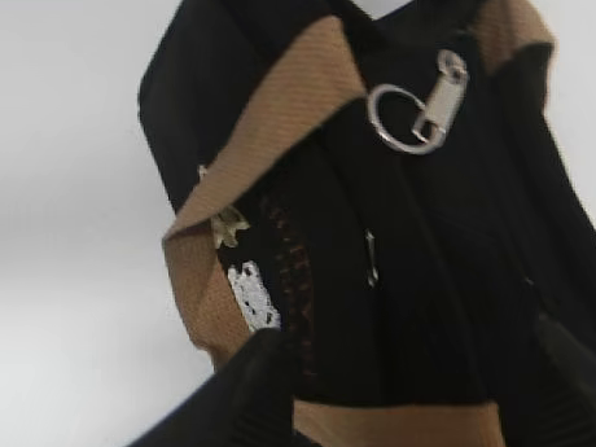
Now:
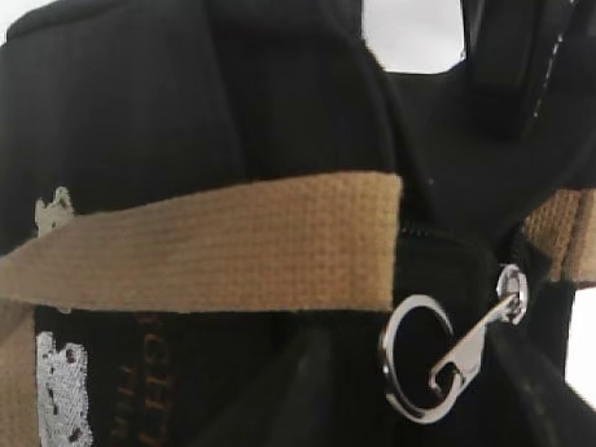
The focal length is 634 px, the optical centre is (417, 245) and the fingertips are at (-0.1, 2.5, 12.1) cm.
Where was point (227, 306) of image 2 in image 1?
[288, 145]
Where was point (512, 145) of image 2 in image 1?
out of view
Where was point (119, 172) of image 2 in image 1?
[220, 124]
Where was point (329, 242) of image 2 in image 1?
[316, 72]
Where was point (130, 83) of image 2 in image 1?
[201, 64]
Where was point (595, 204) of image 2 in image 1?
out of view
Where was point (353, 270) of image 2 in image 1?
[333, 80]
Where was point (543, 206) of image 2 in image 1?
[481, 16]
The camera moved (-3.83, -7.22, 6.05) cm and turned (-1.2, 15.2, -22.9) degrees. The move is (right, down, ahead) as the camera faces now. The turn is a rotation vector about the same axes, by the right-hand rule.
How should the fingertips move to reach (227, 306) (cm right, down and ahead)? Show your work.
In image 1: (288, 145)
Lens distortion: small
Without the rotation = (288, 145) rotated by (1.2, -15.2, 22.9) degrees = (161, 41)
Parallax in y = 41 - 306 = -265 px
Pixels from centre = 41 - 245 = -204 px
Depth = (focal length · move down - pixels from centre · move ahead) / parallax = (634 · (-7.22) - (-204) · 6.05) / (-265) = (-4577.48 - (-1234.2)) / (-265) = -3343.28 / (-265) = 12.6 cm
Right of the camera = (x - centre x) · depth / focal length = (227 - 417) · 12.6 / 634 = -3.8 cm
Down from the camera = (y - centre y) · depth / focal length = (306 - 245) · 12.6 / 634 = 1.2 cm
Offset = (right, down, depth) - fingertips = (-3.8, 1.2, 12.6) - (-0.1, 2.5, 12.1) = (-3.7, -1.3, 0.5) cm
Between the fingers? maybe
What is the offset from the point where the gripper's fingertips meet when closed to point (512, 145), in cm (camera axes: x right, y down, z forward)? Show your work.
In image 1: out of view, so can't triangulate
Depth ≈ 17.6 cm
Right of the camera = (x - centre x) · depth / focal length = (512 - 417) · 17.6 / 634 = 2.6 cm
Down from the camera = (y - centre y) · depth / focal length = (145 - 245) · 17.6 / 634 = -2.8 cm
Offset = (right, down, depth) - fingertips = (2.6, -2.8, 17.6) - (-0.1, 2.5, 12.1) = (2.7, -5.3, 5.5) cm
Between the fingers? no
